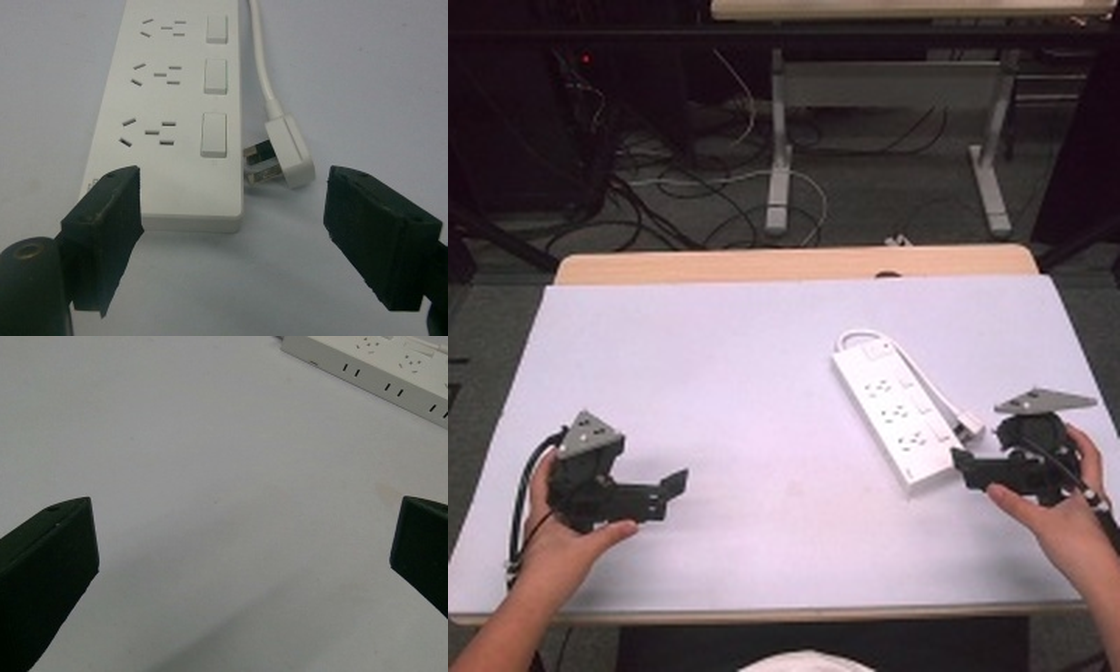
Comparing the plug seen at 287,150 with pixel 370,206, the nearer to the camera is pixel 370,206.
In the comparison between pixel 263,122 and pixel 381,31, the closer to the camera is pixel 263,122.
As for pixel 123,52 and pixel 173,282, the farther away is pixel 123,52.
Along the camera's viewing axis, pixel 190,81 is nineteen centimetres out.
The range from the camera to pixel 415,170 is twenty centimetres.
